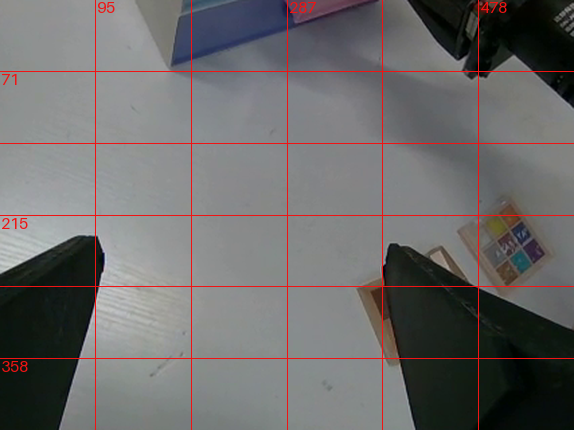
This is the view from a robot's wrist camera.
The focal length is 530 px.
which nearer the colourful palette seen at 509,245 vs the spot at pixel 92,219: The spot at pixel 92,219.
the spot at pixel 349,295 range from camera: 43.7 centimetres.
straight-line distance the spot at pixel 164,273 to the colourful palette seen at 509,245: 31.2 centimetres.
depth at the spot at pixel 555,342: 8.1 centimetres.
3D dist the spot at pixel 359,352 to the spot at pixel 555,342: 35.9 centimetres.
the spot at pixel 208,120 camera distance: 43.7 centimetres.
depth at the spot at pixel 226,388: 39.2 centimetres.
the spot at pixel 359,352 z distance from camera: 42.8 centimetres.
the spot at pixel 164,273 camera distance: 39.8 centimetres.
